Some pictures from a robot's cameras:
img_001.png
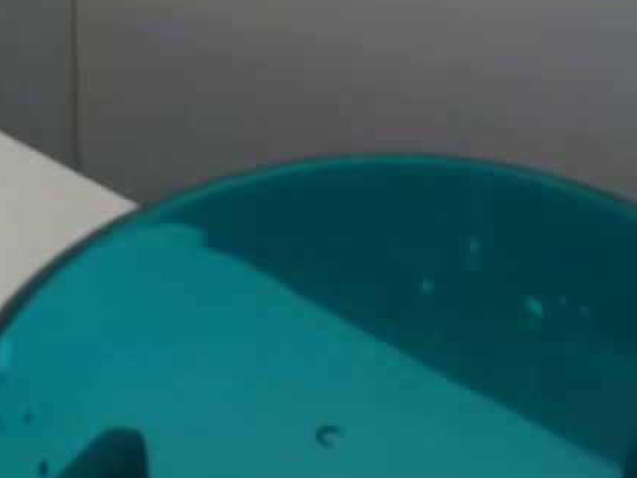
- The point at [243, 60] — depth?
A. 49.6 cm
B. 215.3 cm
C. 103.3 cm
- A. 49.6 cm
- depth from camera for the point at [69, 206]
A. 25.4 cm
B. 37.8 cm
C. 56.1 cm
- B. 37.8 cm
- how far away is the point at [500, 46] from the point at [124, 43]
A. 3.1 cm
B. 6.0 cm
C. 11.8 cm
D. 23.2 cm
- D. 23.2 cm
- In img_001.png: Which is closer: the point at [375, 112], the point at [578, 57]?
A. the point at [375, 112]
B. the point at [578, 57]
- B. the point at [578, 57]
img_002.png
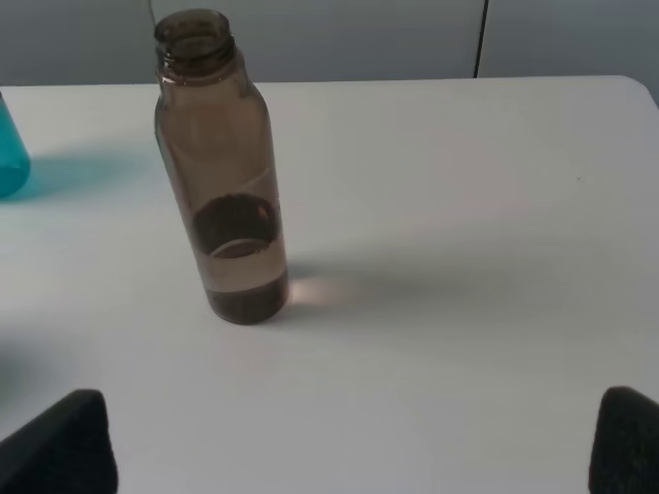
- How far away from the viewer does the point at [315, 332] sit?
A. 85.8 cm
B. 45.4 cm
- B. 45.4 cm
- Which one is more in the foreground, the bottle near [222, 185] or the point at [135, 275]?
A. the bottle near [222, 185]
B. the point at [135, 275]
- A. the bottle near [222, 185]
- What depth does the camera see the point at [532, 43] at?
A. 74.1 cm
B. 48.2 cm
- A. 74.1 cm
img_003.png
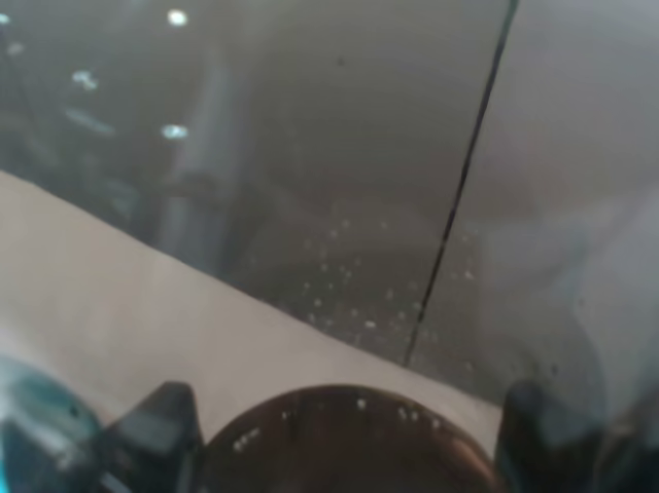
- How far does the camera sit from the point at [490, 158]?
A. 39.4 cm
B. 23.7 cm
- A. 39.4 cm
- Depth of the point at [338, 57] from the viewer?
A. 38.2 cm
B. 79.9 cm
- A. 38.2 cm
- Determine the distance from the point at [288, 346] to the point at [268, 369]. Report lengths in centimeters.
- 1.7 cm.
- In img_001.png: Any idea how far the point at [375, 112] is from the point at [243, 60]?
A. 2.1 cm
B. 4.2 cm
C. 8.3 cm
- C. 8.3 cm
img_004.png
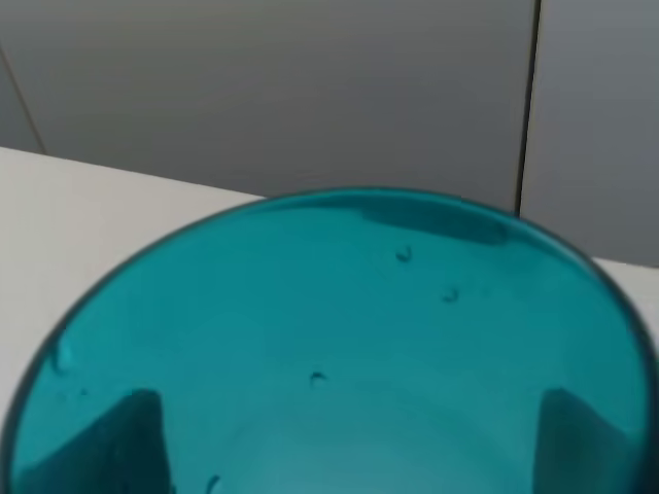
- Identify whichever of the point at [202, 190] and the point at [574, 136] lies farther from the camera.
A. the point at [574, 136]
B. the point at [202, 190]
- A. the point at [574, 136]
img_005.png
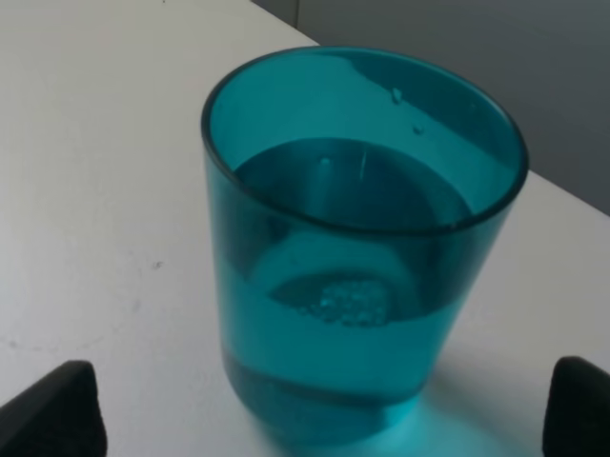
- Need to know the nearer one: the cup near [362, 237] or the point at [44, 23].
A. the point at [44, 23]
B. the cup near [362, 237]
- B. the cup near [362, 237]
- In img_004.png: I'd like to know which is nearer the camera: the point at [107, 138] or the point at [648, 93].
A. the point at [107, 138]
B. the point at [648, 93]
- B. the point at [648, 93]
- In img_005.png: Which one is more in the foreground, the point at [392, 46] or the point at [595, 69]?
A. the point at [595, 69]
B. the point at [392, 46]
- A. the point at [595, 69]
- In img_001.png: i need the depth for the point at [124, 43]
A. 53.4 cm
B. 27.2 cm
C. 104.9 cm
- A. 53.4 cm
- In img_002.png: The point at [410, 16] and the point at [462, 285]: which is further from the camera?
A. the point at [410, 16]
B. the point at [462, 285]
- A. the point at [410, 16]
